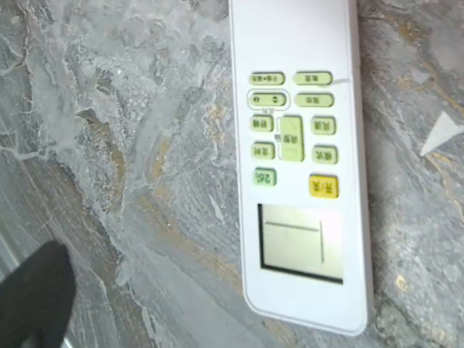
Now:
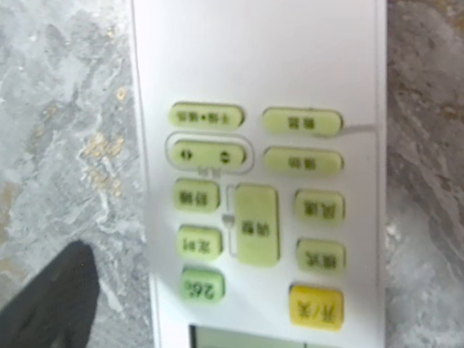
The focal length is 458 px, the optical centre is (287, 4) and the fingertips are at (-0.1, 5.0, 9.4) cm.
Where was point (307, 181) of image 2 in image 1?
[316, 111]
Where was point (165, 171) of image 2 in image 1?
[246, 113]
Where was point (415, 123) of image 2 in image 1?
[382, 89]
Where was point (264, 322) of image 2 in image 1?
[297, 197]
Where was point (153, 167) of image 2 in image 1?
[241, 117]
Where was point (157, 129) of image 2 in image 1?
[243, 89]
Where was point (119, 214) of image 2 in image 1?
[223, 154]
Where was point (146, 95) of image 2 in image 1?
[238, 76]
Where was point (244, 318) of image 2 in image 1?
[287, 195]
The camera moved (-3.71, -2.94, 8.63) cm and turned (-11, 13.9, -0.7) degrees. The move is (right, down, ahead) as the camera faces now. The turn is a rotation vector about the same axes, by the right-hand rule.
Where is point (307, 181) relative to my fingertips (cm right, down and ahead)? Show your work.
Same point in image 1: (316, 111)
Lens distortion: small
Corrected for the turn = (316, 111) rotated by (11, -13.9, 0.7) degrees = (204, 21)
Disparity in y = 21 - 181 = -160 px
Pixels from centre = 21 - 4 = 17 px
Depth = (focal length * move down - pixels from centre * move ahead) / disparity = (458 * (-2.94) - 17 * 8.63) / (-160) = (-1346.52 - 146.71) / (-160) = -1493.23 / (-160) = 9.3 cm
Right of the camera: about 0.4 cm
Down from the camera: about 3.4 cm
From the fingertips = (right, down, depth) - fingertips = (0.4, 3.4, 9.3) - (-0.1, 5.0, 9.4) = (0.5, -1.6, -0.1) cm
Between the fingers? maybe
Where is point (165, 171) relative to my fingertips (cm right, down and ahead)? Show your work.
Same point in image 1: (246, 113)
Lens distortion: small
Corrected for the turn = (246, 113) rotated by (11, -13.9, 0.7) degrees = (131, 25)
Disparity in y = 25 - 171 = -146 px
Pixels from centre = 25 - 4 = 21 px
Depth = (focal length * move down - pixels from centre * move ahead) / disparity = (458 * (-2.94) - 21 * 8.63) / (-146) = (-1346.52 - 181.23) / (-146) = -1527.75 / (-146) = 10.5 cm
Right of the camera: about -2.8 cm
Down from the camera: about 3.6 cm
From the fingertips = (right, down, depth) - fingertips = (-2.8, 3.6, 10.5) - (-0.1, 5.0, 9.4) = (-2.7, -1.4, 1.1) cm
Between the fingers? no
